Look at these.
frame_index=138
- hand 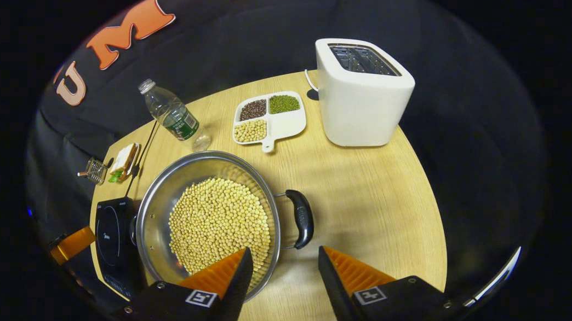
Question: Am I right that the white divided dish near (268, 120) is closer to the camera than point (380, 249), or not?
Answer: No.

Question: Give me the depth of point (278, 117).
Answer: 349 millimeters.

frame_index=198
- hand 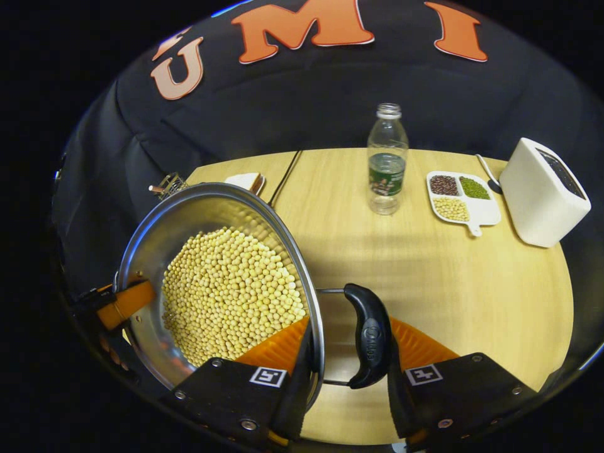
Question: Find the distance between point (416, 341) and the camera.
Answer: 79 millimeters.

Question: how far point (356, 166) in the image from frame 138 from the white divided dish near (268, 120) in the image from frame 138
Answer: 201 millimeters.

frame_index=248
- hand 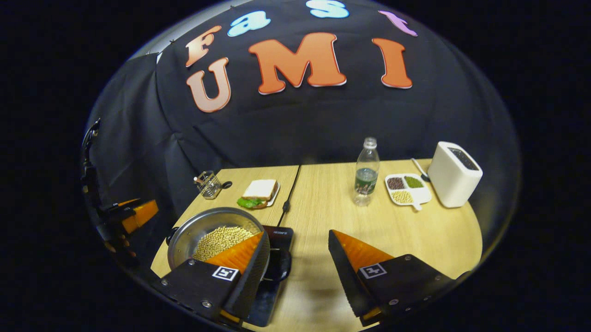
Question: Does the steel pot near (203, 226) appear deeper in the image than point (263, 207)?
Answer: No.

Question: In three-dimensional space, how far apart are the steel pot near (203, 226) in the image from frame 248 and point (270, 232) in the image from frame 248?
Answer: 200 millimeters.

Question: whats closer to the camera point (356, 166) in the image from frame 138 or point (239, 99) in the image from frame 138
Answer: Point (356, 166) in the image from frame 138.

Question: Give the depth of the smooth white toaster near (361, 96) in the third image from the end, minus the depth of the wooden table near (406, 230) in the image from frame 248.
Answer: -69 millimeters.

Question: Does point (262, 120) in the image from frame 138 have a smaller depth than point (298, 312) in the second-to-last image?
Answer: No.

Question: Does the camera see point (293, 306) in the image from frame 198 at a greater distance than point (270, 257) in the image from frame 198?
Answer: No.

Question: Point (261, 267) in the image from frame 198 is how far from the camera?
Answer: 183 millimeters.

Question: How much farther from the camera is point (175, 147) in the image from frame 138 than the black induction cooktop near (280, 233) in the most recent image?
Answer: 91 millimeters.

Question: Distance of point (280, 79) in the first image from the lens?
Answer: 468 millimeters.

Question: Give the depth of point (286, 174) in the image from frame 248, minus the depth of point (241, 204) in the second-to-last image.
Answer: 394 millimeters.

